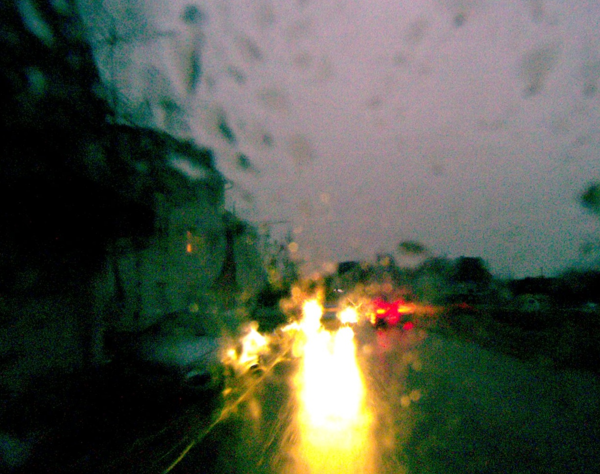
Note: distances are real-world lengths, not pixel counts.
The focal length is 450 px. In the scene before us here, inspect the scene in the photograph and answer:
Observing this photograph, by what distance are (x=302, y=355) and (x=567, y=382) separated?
810cm

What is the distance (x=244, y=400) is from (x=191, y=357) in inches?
54.7

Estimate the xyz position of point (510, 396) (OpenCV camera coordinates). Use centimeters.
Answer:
(356, 266, 689)

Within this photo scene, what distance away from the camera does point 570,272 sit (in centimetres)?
3112

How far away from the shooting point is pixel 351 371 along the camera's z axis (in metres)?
10.3

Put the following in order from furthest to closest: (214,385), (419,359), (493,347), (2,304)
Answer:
(493,347) → (419,359) → (2,304) → (214,385)

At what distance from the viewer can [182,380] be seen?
21.6 ft

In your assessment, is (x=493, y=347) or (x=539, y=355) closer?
(x=539, y=355)

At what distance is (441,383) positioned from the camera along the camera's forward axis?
8375mm

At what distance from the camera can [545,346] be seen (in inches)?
435

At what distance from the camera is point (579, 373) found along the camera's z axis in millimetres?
8162

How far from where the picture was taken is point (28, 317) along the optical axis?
857cm

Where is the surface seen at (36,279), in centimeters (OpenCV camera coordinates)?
(-487, 86, 890)

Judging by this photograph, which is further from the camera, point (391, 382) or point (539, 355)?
point (539, 355)

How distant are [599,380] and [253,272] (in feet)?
93.4

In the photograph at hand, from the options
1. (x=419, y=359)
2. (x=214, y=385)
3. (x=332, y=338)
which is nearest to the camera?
(x=214, y=385)

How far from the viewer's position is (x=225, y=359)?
7363mm

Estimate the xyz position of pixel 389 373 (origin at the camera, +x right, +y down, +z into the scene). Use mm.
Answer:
(2072, 3121, 9722)

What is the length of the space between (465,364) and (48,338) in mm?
9243

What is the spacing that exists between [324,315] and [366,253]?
105ft

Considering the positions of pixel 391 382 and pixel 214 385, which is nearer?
pixel 214 385

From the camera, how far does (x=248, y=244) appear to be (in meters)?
33.7

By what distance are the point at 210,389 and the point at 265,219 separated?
3106 centimetres
